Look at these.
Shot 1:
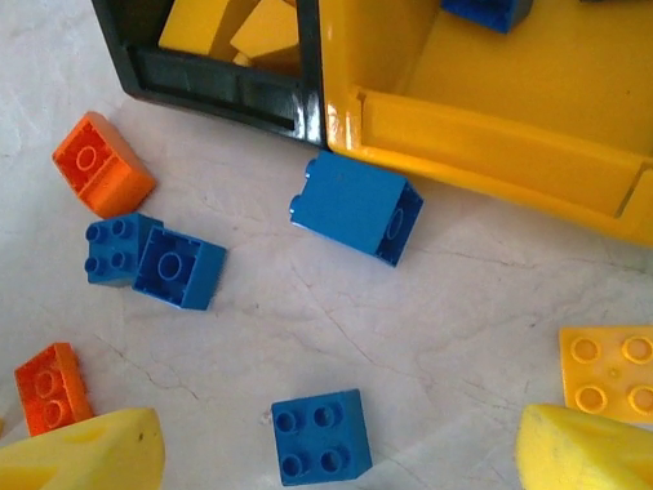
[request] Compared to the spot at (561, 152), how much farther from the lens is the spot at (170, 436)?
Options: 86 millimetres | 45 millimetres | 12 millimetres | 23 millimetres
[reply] 86 millimetres
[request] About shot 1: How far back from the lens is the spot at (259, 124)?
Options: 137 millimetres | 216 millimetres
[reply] 216 millimetres
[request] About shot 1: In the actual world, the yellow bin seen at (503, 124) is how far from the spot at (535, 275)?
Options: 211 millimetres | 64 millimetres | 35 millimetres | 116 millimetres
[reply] 64 millimetres
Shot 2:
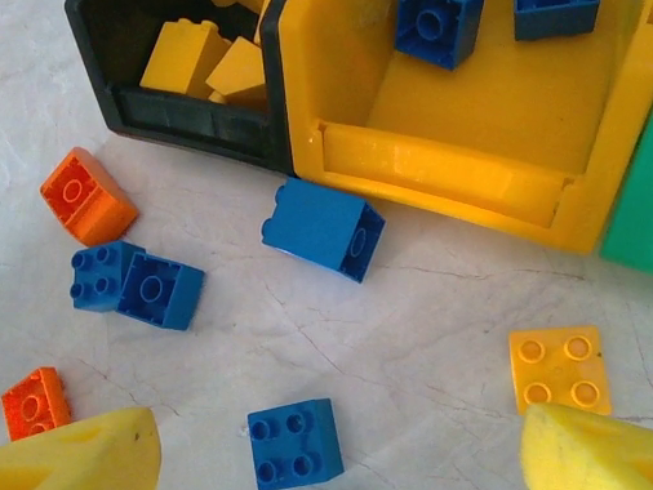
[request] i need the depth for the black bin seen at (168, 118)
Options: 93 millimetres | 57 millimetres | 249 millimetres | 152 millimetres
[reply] 249 millimetres
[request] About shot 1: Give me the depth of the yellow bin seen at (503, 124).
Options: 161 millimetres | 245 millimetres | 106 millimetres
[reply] 161 millimetres
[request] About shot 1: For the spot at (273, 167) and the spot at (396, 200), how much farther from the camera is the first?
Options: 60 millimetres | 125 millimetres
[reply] 60 millimetres
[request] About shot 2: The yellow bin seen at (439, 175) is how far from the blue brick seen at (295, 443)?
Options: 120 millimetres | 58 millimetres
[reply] 120 millimetres
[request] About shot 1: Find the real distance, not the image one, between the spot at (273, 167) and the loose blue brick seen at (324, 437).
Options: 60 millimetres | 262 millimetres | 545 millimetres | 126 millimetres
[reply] 126 millimetres
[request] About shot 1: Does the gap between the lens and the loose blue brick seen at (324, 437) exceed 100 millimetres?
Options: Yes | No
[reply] Yes
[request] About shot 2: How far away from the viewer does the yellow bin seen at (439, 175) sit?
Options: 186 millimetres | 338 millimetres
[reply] 186 millimetres
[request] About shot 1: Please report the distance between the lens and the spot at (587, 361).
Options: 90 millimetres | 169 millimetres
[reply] 169 millimetres
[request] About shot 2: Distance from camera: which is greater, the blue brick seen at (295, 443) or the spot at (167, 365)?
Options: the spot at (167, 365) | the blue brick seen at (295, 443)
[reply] the spot at (167, 365)
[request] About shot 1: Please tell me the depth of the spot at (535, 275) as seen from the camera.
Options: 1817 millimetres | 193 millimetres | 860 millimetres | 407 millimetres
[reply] 193 millimetres
